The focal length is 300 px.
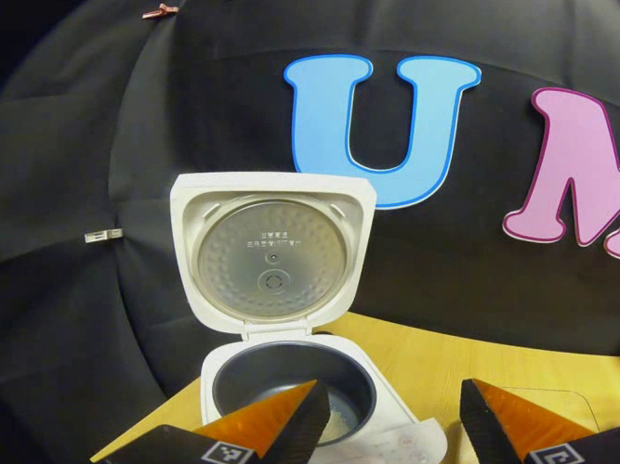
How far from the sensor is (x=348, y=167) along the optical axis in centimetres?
51.2

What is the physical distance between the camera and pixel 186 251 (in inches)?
12.98

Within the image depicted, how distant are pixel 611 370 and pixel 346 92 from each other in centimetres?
93.1

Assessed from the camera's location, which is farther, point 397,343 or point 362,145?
point 397,343

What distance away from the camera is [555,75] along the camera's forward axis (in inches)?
10.92

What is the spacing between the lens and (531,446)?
50mm

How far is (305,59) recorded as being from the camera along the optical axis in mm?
463

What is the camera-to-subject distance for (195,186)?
0.296 meters

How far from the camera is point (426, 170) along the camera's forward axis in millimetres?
449

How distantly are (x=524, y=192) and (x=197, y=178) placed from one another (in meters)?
0.469

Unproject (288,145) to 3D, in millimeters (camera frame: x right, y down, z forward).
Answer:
(-48, -186, 548)

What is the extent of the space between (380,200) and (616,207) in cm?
43.0

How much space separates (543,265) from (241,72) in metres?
0.742

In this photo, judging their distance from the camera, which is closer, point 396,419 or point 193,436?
point 193,436

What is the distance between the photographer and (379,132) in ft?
1.511

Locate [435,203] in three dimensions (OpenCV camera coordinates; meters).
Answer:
(0.209, -0.058, 0.470)

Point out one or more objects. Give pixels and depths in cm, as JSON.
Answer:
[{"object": "rice cooker", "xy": [358, 400], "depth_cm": 35.0}]

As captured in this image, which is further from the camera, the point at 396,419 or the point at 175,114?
the point at 175,114
